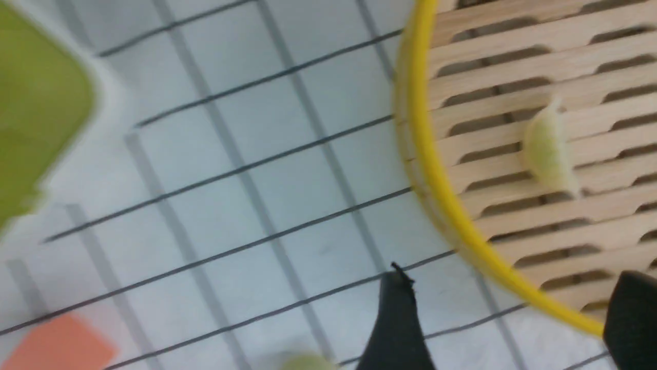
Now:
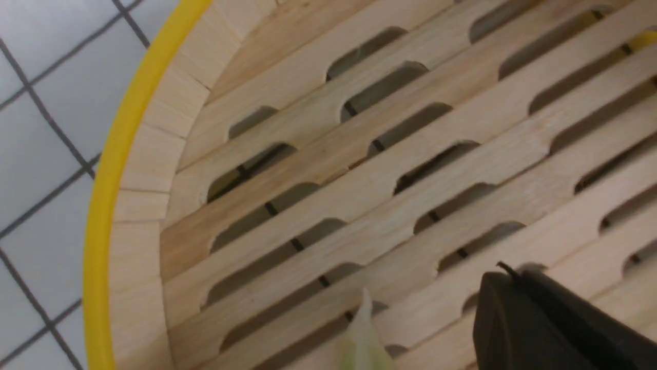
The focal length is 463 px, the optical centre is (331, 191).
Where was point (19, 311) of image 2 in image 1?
[248, 56]
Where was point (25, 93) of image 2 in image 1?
out of view
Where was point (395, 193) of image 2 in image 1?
[591, 45]
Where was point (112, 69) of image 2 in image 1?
out of view
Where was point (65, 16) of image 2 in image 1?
out of view
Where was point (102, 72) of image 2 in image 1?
out of view
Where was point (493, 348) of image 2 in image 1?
on the gripper
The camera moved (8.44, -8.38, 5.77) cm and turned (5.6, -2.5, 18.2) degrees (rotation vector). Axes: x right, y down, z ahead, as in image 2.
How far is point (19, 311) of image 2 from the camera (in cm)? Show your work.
In image 1: (248, 56)
Lens distortion: small
With the camera's turn undone = (248, 56) rotated by (-5.6, 2.5, -18.2) degrees = (240, 132)
Disparity in x = 240 - 19 = 221 px
Pixels from centre = 240 - 331 = -91 px
Depth = (focal length * move right - pixels from centre * move ahead) / disparity = (463 * 8.44 - (-91) * 5.77) / 221 = (3907.72 - (-525.07)) / 221 = 4432.79 / 221 = 20.1 cm
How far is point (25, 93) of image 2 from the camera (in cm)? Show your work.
In image 1: out of view, so can't triangulate
Depth by eye ~ 20.8 cm
